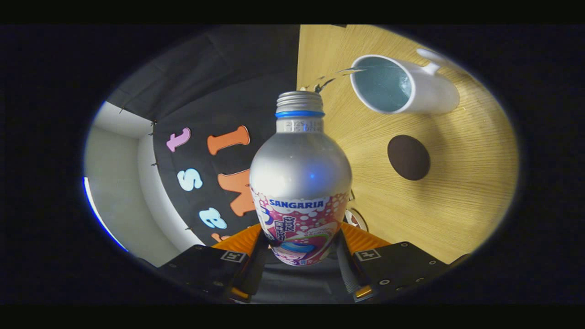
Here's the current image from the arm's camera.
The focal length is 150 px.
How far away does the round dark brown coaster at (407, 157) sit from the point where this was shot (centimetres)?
16.8 centimetres
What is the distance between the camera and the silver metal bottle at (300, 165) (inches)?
2.9 inches
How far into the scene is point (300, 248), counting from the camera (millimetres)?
96 millimetres
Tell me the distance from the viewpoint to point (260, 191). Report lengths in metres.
0.081 metres
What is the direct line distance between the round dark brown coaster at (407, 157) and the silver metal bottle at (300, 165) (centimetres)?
18.3 centimetres
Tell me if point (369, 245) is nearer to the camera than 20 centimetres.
yes
